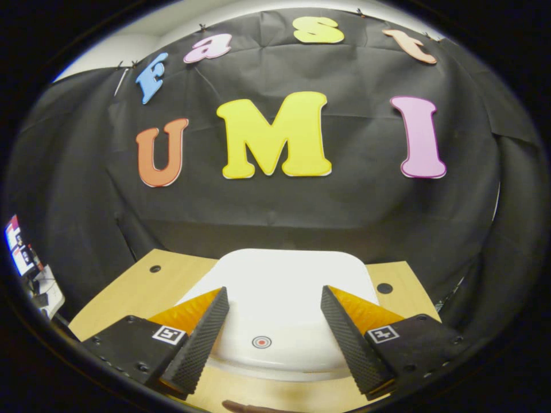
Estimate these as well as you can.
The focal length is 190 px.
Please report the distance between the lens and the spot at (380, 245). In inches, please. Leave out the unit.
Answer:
21.6
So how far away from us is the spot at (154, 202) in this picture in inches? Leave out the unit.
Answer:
26.6
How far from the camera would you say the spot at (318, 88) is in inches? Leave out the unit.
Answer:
17.1
